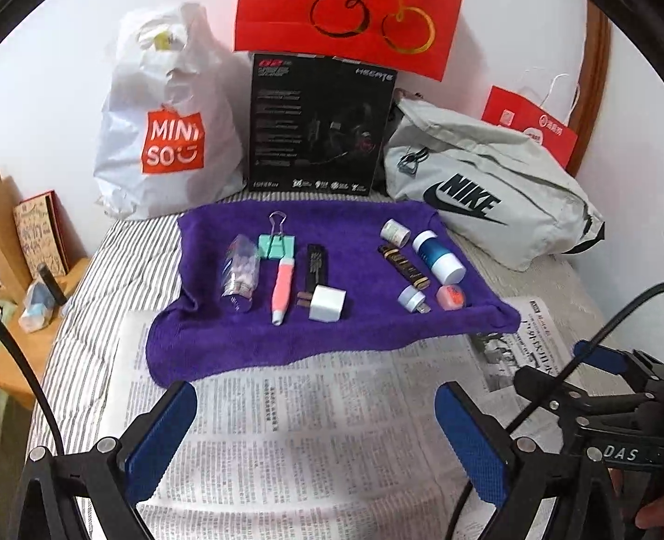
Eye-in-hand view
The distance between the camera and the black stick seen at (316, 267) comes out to 31.6 centimetres.
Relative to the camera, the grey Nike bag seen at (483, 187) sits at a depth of 38.8 centimetres.
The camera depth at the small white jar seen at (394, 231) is 37.5 centimetres.
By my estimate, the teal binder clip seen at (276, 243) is 33.2 centimetres from the camera.
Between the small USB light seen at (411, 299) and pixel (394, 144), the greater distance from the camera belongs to pixel (394, 144).
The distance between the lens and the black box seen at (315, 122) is 39.4 centimetres.
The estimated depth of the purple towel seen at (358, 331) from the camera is 24.2 centimetres.
